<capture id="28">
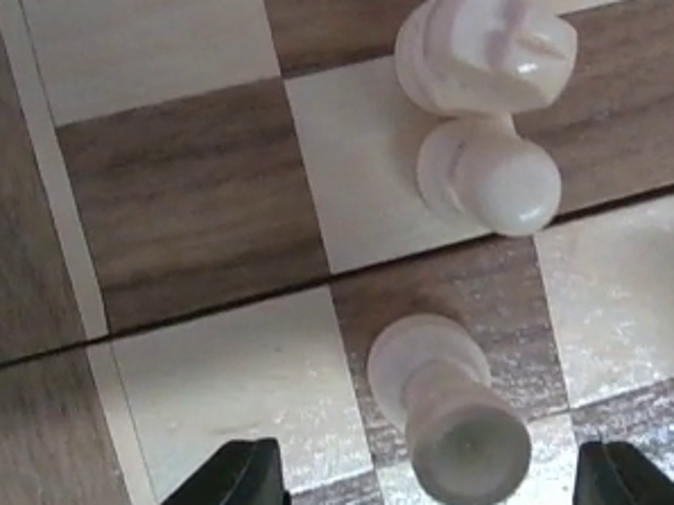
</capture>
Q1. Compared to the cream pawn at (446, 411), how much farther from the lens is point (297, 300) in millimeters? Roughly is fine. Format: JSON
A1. {"result_mm": 27}

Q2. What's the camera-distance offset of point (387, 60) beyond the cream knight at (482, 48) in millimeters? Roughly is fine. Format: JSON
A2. {"result_mm": 35}

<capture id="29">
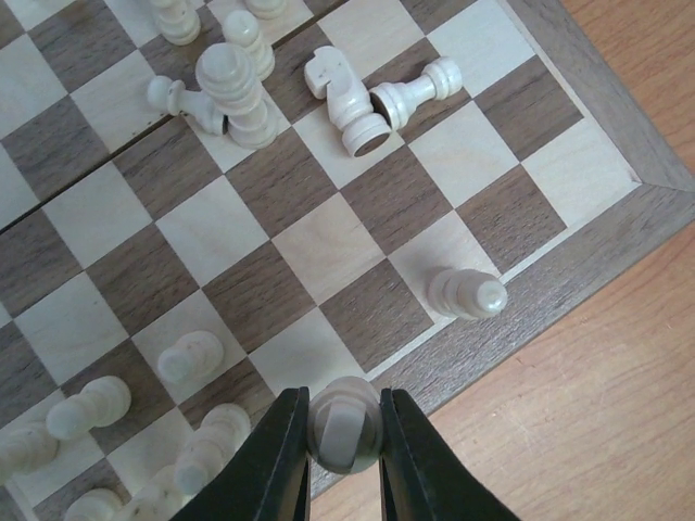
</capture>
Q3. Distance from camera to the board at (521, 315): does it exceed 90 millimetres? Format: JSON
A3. {"result": true}

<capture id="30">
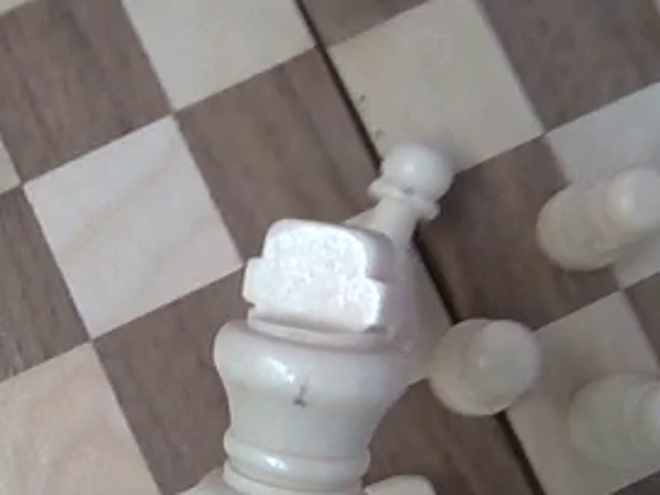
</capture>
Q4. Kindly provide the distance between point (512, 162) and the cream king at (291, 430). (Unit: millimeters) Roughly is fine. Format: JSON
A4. {"result_mm": 108}

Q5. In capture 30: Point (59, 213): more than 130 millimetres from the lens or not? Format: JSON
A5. {"result": true}

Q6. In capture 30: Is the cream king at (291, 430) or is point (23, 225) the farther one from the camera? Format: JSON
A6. {"result": "point (23, 225)"}

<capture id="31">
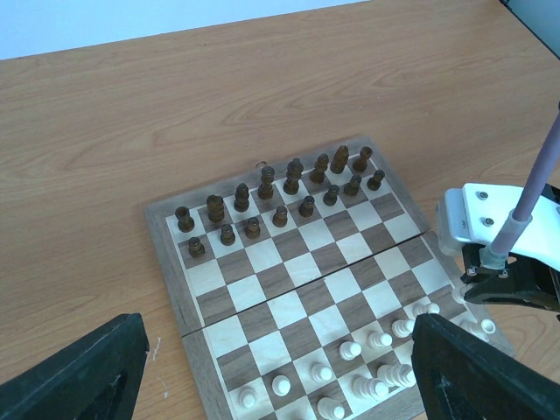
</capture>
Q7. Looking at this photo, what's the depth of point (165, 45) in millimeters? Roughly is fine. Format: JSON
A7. {"result_mm": 512}

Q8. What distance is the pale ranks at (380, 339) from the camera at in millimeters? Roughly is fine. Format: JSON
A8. {"result_mm": 319}

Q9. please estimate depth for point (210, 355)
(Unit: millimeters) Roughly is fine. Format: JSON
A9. {"result_mm": 302}

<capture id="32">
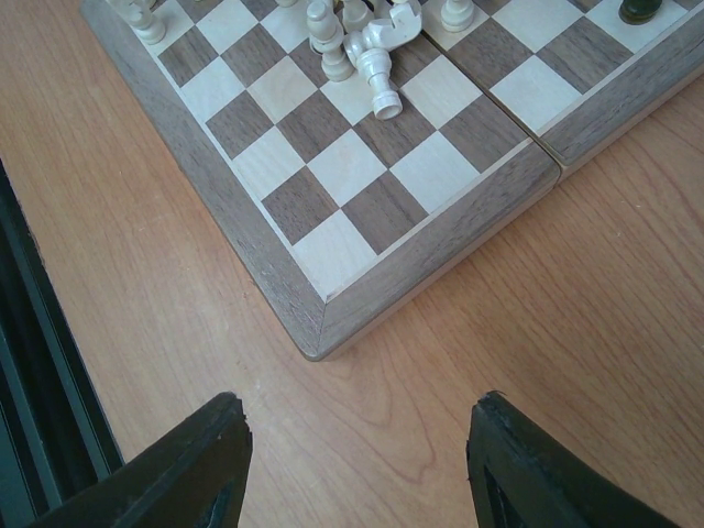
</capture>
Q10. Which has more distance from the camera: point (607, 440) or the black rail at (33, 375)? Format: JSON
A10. {"result": "black rail at (33, 375)"}

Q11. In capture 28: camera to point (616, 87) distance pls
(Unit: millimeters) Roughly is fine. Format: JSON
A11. {"result_mm": 126}

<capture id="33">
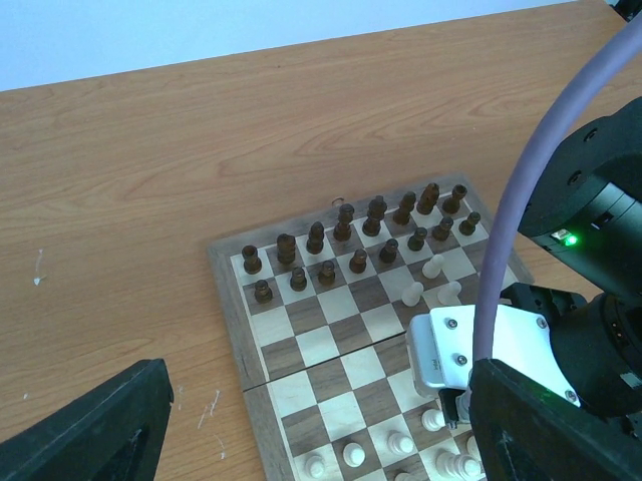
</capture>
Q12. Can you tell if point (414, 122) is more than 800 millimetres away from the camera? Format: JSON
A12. {"result": false}

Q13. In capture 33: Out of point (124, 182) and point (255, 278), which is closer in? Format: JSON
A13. {"result": "point (255, 278)"}

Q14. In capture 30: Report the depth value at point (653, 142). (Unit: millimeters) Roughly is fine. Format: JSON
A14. {"result_mm": 178}

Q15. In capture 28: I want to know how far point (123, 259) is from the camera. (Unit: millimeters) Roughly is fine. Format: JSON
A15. {"result_mm": 124}

